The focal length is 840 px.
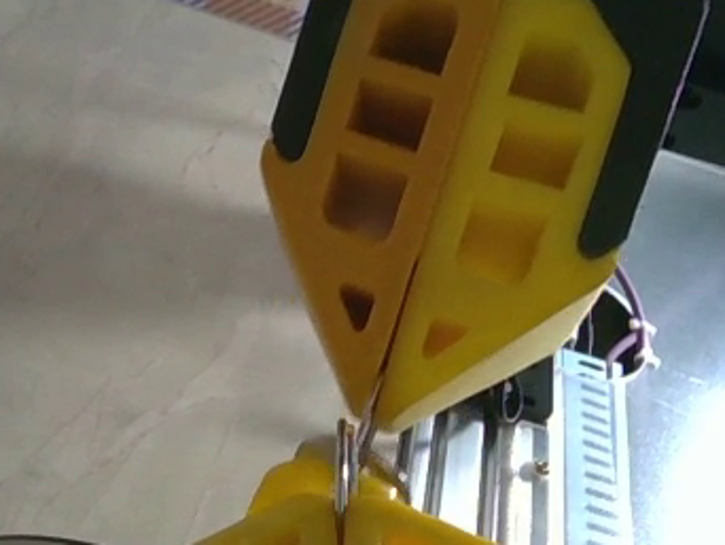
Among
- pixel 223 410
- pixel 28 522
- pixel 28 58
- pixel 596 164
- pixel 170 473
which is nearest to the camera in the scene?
pixel 596 164

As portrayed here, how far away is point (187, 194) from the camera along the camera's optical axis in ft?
1.848

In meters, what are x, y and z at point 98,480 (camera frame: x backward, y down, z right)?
(-0.407, 0.101, -0.129)

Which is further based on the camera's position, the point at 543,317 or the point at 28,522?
the point at 28,522

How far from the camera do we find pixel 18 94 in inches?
23.05

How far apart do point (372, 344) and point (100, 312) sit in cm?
39.5

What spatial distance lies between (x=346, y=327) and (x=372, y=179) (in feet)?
0.067

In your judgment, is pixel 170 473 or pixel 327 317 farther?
pixel 170 473

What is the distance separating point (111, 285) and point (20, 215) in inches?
3.09

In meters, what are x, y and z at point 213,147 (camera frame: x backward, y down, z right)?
(-0.603, -0.092, -0.110)

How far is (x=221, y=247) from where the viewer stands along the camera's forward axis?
0.539 metres

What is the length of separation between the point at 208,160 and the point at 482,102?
502 millimetres

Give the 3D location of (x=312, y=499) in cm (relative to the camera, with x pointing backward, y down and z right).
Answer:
(-9.0, 2.4, -0.5)

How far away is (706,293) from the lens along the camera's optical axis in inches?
25.36

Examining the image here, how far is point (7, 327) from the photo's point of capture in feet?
1.479

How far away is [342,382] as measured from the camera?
0.113 m

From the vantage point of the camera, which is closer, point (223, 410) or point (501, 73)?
point (501, 73)

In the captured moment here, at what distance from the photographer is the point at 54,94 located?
597 millimetres

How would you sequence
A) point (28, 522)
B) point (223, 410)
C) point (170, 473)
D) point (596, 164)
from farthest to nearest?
1. point (223, 410)
2. point (170, 473)
3. point (28, 522)
4. point (596, 164)

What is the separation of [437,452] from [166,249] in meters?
0.208

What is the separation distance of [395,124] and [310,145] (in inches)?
0.49

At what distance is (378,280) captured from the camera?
0.111 metres

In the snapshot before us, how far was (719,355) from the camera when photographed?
598 millimetres
